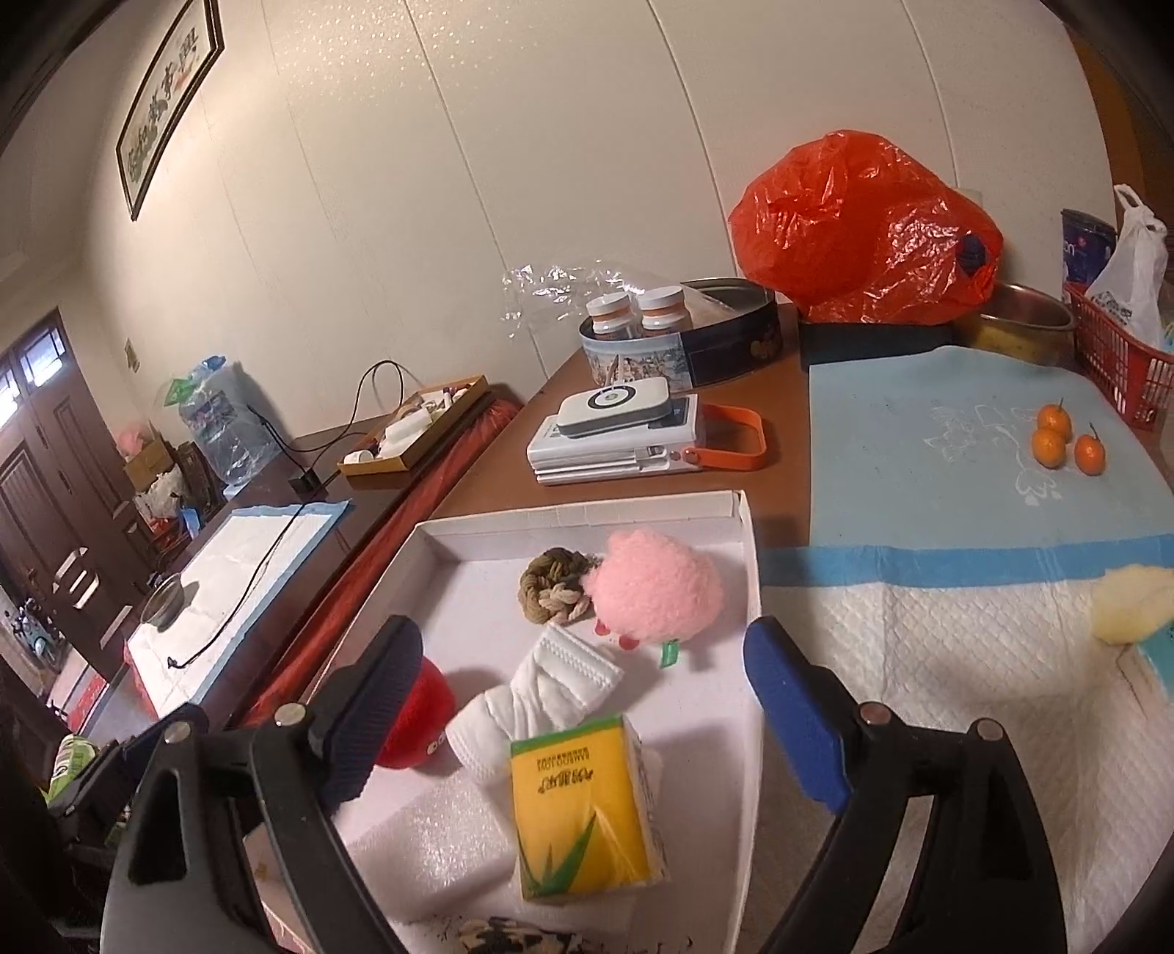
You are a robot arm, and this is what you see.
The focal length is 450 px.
> How much is the width of the pink plush toy located at (654, 591), in millimeters? No need to be exact. Tell me briefly.
I'd say 72 millimeters.
> how far apart the pink plush toy located at (654, 591) and the red plush apple located at (417, 733)
In millimeters, please. No need to be exact. Tell me briefly.
It comes to 145 millimeters.
